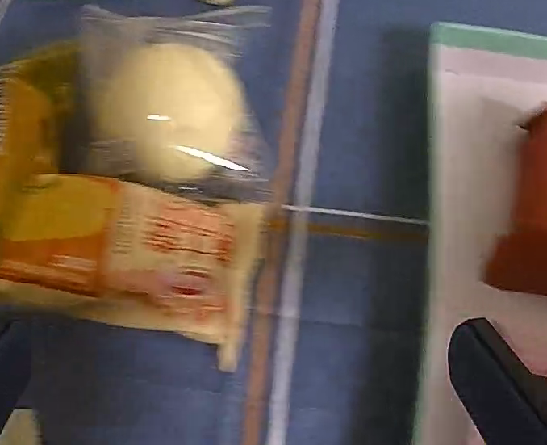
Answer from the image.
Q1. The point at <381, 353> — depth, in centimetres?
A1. 18.2 cm

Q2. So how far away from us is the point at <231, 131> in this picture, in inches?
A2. 7.6 in

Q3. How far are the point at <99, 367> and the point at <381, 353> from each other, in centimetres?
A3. 11.0 cm

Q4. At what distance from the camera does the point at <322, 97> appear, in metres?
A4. 0.216 m

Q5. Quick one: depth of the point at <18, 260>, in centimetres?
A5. 14.2 cm

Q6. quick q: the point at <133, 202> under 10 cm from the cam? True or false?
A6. false

